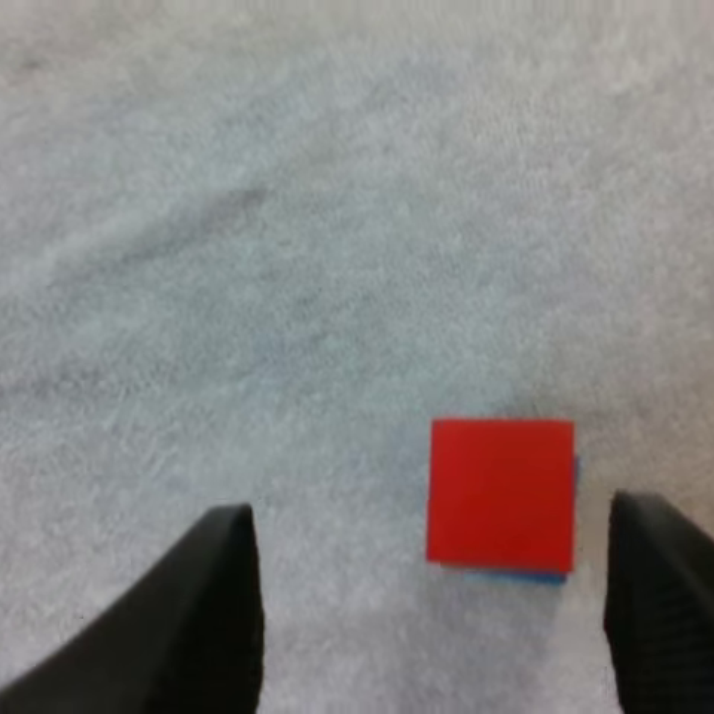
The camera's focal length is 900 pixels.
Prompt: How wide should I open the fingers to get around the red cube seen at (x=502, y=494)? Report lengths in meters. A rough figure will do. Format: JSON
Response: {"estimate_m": 0.04}

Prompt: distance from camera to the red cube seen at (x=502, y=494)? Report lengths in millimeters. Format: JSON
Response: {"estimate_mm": 242}

